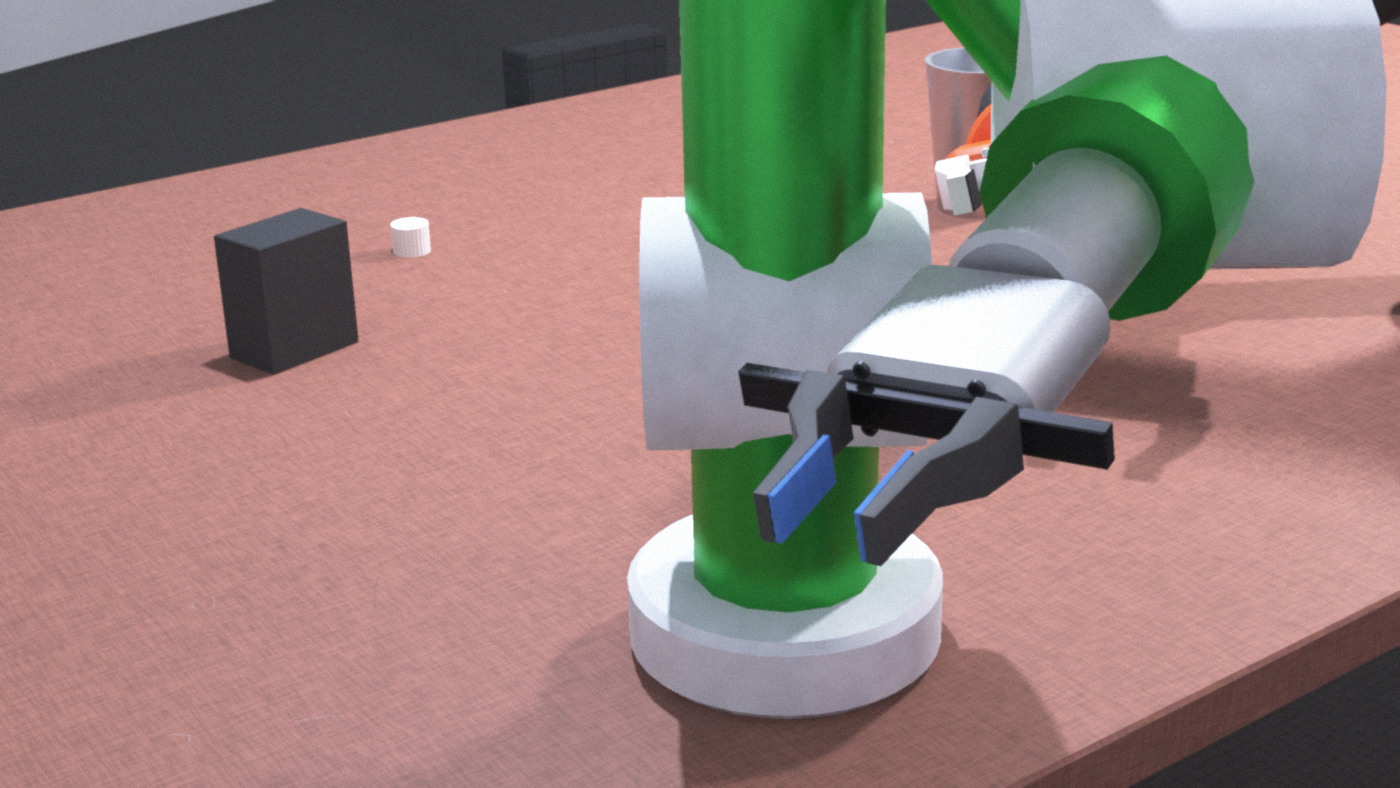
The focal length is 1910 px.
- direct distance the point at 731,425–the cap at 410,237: 59cm
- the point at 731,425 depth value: 73cm
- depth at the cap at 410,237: 127cm
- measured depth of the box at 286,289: 109cm
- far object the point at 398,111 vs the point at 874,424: The point at 398,111
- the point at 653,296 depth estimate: 71cm
